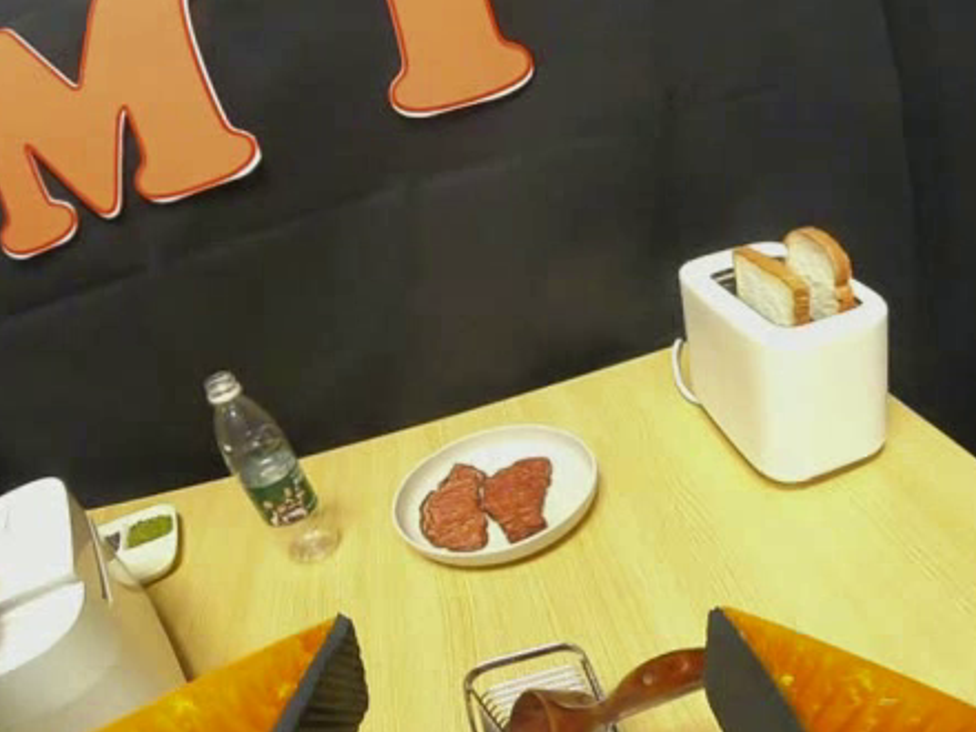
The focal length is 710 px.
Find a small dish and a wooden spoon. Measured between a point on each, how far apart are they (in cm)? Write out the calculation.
Small dish: pixel (486, 449), depth ≈ 73.9 cm
Wooden spoon: pixel (557, 722), depth ≈ 31.7 cm
Gap in the image plane ≈ 9.7 cm
Depth gap = 73.9 - 31.7 = 42.2 cm
Straight-line distance = √(gap in the image plane² + depth gap²) = √(9.7² + 42.2²) = 43.3 cm
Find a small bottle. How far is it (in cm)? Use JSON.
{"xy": [251, 444], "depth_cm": 60.7}
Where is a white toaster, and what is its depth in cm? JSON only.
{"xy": [784, 382], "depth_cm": 52.6}
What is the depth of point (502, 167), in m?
0.792
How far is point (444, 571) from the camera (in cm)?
59.5
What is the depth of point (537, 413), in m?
0.813
